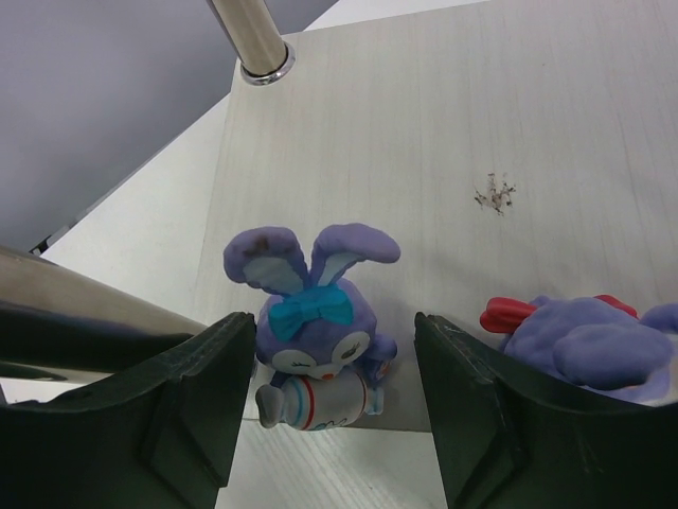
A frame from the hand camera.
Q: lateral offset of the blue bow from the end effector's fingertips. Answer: 1 millimetre right.
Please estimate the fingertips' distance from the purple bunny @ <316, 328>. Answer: 40 millimetres.
